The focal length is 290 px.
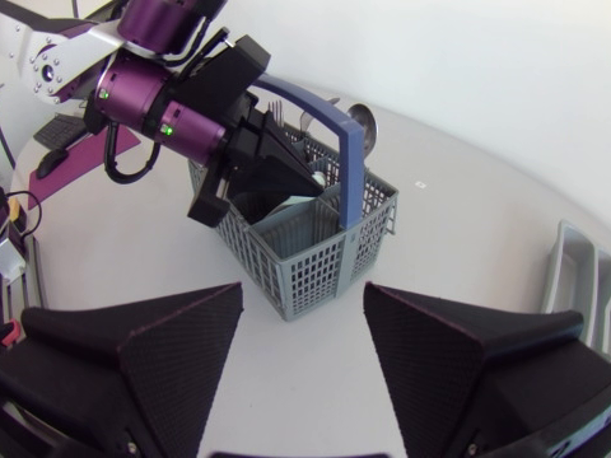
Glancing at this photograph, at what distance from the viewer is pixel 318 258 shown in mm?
252

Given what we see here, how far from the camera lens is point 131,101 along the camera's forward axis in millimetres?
164

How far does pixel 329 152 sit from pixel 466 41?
0.497m

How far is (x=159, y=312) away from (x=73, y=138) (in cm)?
96.4

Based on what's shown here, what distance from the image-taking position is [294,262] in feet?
0.786

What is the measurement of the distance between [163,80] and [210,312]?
17.2cm

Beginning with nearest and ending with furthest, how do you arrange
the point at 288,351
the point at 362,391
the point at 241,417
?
the point at 241,417 < the point at 362,391 < the point at 288,351

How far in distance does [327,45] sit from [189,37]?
2.431ft

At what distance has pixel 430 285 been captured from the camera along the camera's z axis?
0.342 m

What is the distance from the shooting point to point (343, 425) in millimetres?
229

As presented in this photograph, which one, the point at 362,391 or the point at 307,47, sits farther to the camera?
the point at 307,47

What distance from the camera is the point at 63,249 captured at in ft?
1.226

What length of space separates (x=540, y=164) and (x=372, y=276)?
21.32 inches

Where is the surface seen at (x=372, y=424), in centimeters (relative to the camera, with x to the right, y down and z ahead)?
(6.4, 19.0, 22.9)

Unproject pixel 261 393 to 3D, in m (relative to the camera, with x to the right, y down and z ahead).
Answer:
(-0.044, 0.165, 0.253)

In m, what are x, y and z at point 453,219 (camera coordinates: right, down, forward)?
(0.241, -0.013, 0.428)

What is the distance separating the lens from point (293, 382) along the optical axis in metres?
0.263

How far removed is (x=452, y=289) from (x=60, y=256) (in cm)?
61.0

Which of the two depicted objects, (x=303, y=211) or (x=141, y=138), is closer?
(x=303, y=211)

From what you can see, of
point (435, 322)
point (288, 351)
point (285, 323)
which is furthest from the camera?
point (285, 323)

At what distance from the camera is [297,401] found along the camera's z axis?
248 millimetres

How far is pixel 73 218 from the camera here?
0.429 meters

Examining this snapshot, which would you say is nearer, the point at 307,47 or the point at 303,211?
the point at 303,211
